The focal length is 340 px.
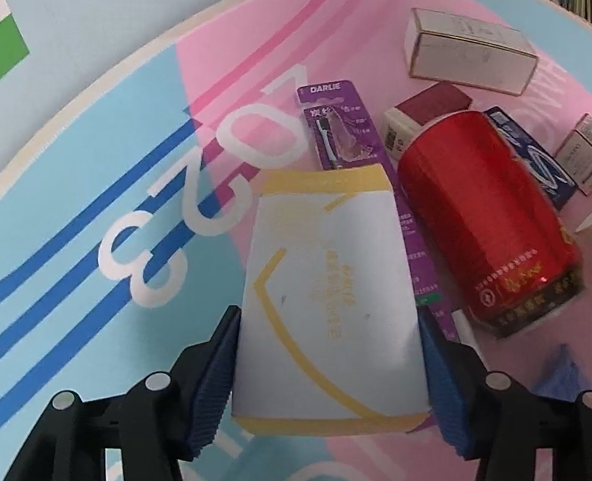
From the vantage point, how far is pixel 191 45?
0.953ft

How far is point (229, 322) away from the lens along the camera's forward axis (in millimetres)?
108

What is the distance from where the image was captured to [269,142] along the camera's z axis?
22.3 centimetres

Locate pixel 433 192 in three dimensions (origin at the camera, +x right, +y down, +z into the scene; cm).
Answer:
(6.2, -2.2, 14.6)

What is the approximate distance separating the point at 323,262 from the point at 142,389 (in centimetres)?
7.5

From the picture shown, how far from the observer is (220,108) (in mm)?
242

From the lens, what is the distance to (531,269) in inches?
4.36

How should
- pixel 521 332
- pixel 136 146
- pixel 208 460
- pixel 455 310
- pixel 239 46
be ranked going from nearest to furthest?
1. pixel 521 332
2. pixel 208 460
3. pixel 455 310
4. pixel 136 146
5. pixel 239 46

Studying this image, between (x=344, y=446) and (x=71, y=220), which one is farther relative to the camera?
(x=71, y=220)

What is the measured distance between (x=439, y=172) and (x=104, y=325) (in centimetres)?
19.5

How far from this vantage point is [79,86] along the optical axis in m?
0.283

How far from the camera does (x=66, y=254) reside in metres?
0.194

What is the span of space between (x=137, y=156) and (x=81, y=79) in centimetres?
16.6

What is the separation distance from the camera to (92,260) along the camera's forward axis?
19.1cm

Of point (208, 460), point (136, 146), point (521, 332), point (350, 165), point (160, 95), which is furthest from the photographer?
point (160, 95)

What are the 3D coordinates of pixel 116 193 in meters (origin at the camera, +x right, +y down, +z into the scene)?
(-0.125, -0.032, 0.212)

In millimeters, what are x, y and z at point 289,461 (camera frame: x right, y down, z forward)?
(-5, 104, 138)

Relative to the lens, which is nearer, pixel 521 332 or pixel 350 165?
pixel 521 332

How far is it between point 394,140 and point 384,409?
0.526 feet

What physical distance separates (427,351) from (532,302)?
56mm

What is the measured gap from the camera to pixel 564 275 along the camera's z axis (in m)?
0.107

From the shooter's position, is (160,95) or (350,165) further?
(160,95)

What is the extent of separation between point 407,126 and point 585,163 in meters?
0.142
